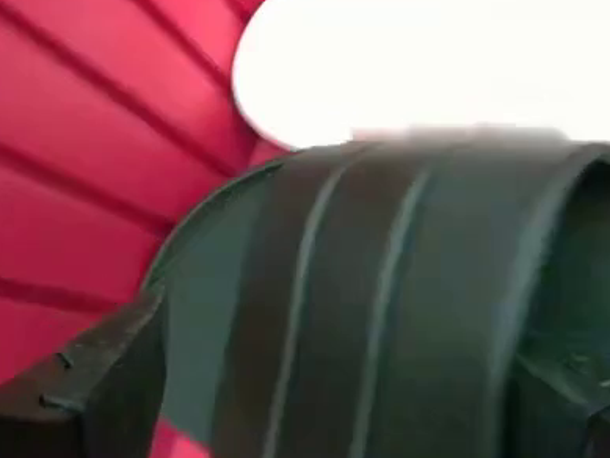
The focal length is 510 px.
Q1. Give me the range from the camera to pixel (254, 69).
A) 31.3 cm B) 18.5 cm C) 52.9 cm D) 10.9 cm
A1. B)

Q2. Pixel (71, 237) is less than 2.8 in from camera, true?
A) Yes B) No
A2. B)

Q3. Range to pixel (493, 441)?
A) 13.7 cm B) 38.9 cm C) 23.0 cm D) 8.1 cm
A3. D)

